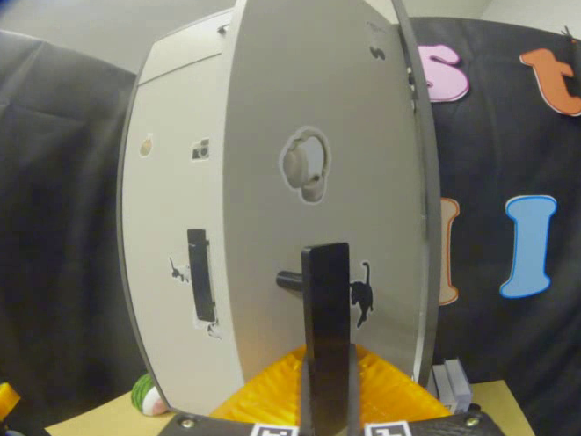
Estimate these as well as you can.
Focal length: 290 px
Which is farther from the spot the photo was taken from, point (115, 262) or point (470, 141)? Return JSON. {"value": "point (115, 262)"}
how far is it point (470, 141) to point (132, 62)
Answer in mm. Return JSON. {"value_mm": 1531}
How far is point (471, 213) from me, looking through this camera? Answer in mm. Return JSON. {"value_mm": 584}
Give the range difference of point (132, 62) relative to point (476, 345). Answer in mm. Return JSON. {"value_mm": 471}
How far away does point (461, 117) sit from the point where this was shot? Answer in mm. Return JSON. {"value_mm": 572}
